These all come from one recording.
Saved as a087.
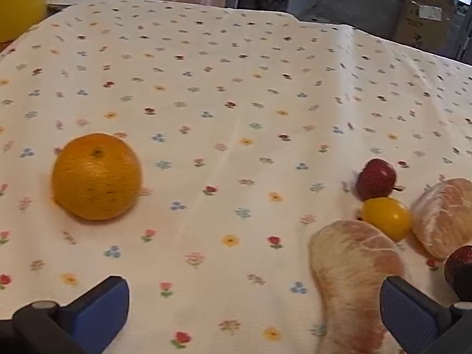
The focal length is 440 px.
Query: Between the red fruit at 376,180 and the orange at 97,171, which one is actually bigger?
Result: The orange
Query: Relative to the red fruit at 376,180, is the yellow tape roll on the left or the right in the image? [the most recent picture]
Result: Left
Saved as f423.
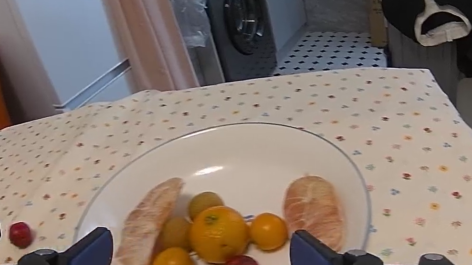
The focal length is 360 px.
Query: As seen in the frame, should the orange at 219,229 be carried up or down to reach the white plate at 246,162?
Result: Up
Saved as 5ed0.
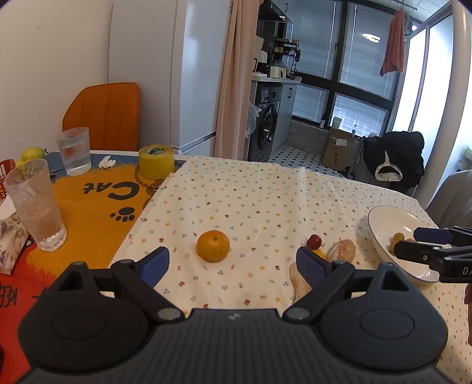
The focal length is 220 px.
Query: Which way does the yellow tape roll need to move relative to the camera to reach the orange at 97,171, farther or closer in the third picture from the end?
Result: Closer
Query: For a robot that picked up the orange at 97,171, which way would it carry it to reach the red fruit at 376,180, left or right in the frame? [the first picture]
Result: Right
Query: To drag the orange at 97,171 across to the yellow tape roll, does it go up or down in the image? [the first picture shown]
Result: Up
